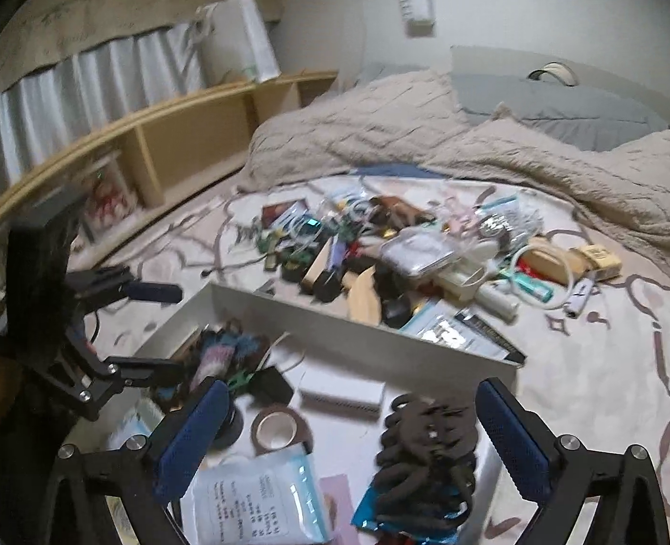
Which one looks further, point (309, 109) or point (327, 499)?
point (309, 109)

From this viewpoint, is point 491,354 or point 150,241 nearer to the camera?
point 491,354

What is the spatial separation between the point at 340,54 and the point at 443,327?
1444 mm

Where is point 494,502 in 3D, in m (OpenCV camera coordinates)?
(0.079, 0.115, 0.097)

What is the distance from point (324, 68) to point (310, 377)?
1519 millimetres

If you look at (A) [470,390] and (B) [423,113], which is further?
(B) [423,113]

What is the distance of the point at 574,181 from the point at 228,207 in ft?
2.25

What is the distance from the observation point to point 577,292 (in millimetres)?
251

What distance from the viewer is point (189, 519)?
0.12 meters

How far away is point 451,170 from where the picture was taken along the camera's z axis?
1.859ft

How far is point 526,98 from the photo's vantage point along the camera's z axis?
25.50 inches

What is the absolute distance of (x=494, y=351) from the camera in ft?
0.71

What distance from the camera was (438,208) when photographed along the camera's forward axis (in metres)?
0.42

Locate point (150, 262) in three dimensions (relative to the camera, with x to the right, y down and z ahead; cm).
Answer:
(-33.4, -2.3, 45.7)

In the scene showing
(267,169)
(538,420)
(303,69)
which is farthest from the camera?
(303,69)

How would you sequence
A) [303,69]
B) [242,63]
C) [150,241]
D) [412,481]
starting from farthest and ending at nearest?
[303,69] > [242,63] > [150,241] > [412,481]

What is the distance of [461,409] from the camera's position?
141 millimetres

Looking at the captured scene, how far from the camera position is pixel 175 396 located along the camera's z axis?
21.3 cm

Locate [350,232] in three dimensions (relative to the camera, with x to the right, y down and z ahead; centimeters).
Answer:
(2.1, -5.6, 40.4)

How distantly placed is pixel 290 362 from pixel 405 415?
0.14 m

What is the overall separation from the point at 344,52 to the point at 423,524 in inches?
62.54

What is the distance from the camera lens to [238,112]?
1099 mm

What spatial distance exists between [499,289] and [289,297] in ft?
0.81
